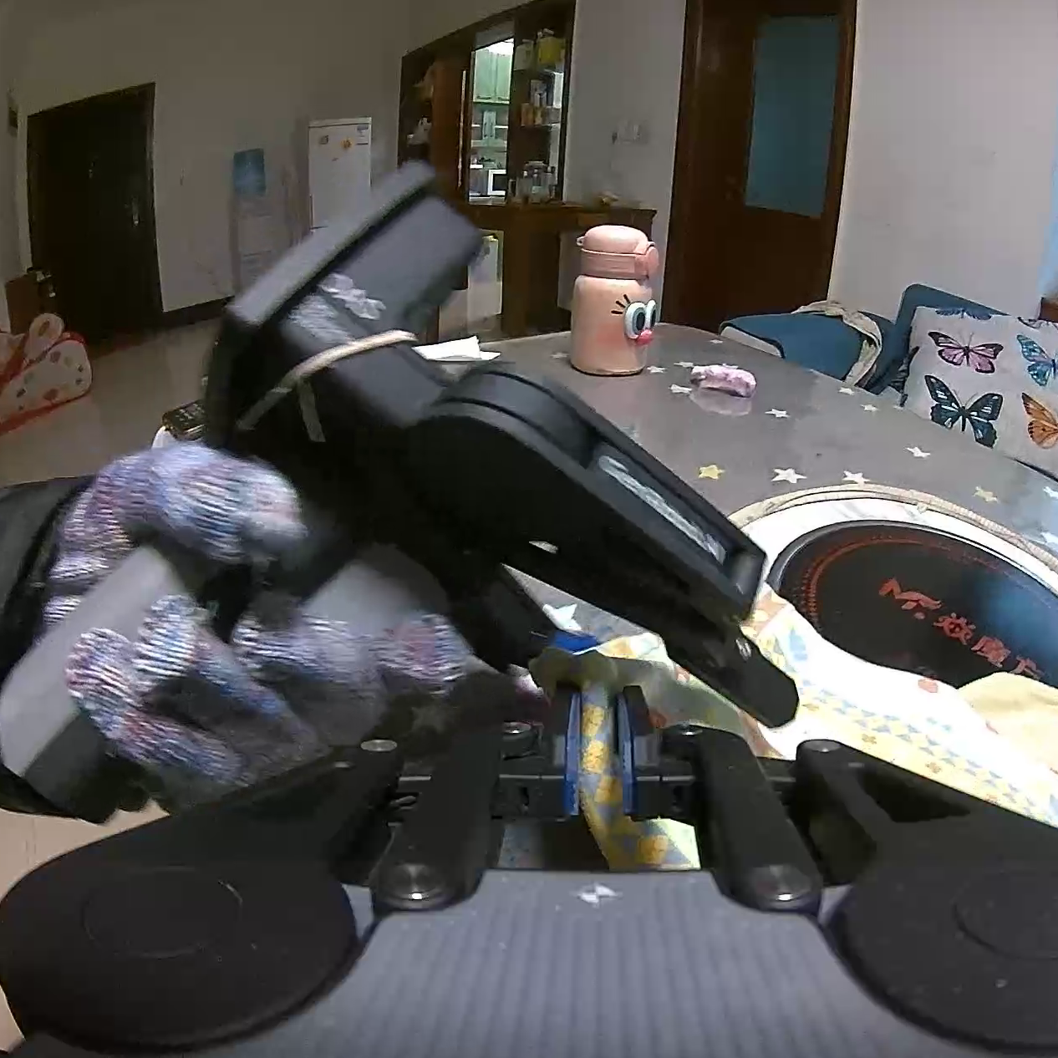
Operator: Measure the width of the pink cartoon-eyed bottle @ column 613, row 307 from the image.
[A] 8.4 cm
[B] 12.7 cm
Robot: A
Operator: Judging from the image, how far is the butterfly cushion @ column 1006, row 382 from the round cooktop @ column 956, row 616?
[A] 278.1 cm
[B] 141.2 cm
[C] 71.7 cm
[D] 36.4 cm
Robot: B
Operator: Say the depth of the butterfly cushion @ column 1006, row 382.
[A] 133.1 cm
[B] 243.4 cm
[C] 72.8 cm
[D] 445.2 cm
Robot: A
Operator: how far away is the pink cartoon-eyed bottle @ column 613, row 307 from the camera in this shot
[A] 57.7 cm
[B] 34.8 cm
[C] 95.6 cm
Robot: A
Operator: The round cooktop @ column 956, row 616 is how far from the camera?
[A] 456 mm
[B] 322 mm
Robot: B
